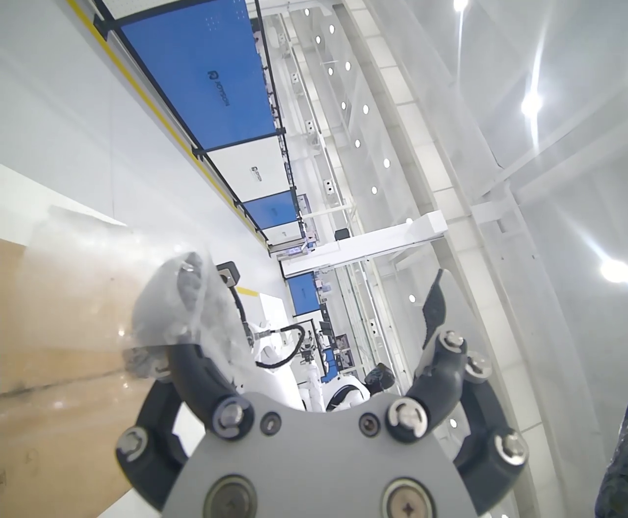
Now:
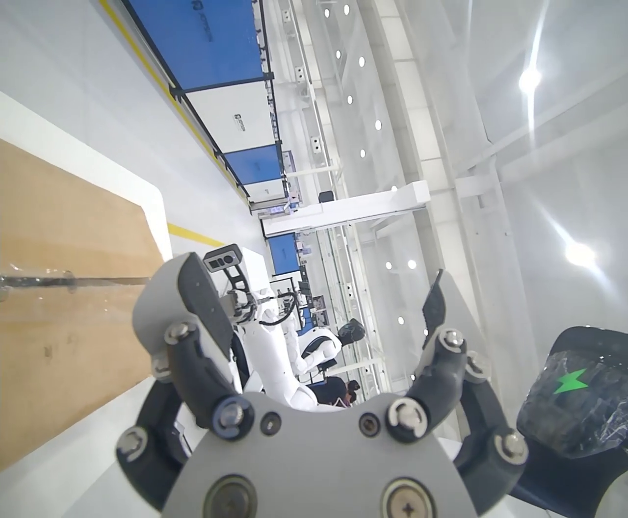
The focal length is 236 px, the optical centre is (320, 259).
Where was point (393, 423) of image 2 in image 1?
on the gripper
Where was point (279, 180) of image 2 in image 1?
[296, 222]
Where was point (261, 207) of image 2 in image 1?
[279, 249]
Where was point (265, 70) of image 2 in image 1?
[277, 126]
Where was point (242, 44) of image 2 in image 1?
[255, 105]
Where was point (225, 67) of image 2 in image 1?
[241, 127]
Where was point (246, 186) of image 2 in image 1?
[264, 231]
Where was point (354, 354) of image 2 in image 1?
hidden
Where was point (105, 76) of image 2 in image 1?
[133, 143]
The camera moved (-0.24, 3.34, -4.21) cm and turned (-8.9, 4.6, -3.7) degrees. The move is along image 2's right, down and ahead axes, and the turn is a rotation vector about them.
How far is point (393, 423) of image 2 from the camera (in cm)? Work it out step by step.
Same point in image 1: it moves with the camera, so can't triangulate
Depth ≈ 5.7 cm
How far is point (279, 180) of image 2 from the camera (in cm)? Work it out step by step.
Same point in image 1: (296, 222)
Lens distortion: small
Corrected for the turn = (296, 222) rotated by (8.9, -4.6, 3.7) degrees = (279, 180)
Shift in x = 279 - 279 = 0 px, too small to triangulate
Depth ≈ 544.8 cm
